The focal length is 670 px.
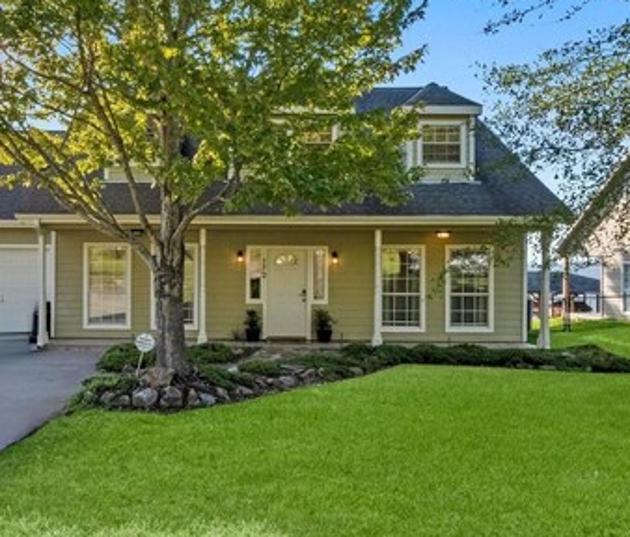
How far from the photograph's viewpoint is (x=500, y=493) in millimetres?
4640

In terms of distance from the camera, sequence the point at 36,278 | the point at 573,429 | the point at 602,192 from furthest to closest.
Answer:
1. the point at 36,278
2. the point at 573,429
3. the point at 602,192

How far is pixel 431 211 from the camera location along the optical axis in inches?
543

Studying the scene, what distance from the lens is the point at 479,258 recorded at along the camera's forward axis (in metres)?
7.31

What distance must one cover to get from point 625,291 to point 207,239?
16404 millimetres

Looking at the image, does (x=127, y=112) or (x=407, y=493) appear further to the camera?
(x=127, y=112)

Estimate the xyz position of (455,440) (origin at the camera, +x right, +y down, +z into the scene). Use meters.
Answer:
(1.35, 1.65, 6.24)

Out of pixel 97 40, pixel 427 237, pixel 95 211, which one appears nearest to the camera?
pixel 97 40

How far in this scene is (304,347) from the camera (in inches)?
553

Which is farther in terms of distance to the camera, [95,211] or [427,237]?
[427,237]

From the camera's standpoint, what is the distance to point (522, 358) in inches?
471

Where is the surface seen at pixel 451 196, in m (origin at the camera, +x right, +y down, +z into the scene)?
(2.97, -1.54, 14.20)

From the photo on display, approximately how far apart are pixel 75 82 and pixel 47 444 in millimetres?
4831

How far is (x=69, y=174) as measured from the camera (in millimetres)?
9350

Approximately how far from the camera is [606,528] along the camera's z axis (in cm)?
387

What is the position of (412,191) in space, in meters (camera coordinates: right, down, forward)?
(2.18, -1.68, 14.56)

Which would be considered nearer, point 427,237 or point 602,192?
point 602,192

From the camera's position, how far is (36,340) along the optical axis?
1561cm

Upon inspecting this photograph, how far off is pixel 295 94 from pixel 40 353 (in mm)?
8581

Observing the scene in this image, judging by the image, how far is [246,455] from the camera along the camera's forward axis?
5873 millimetres

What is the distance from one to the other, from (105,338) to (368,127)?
8.67 meters

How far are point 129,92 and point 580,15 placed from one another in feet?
17.9

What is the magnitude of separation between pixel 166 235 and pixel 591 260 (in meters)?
5.65
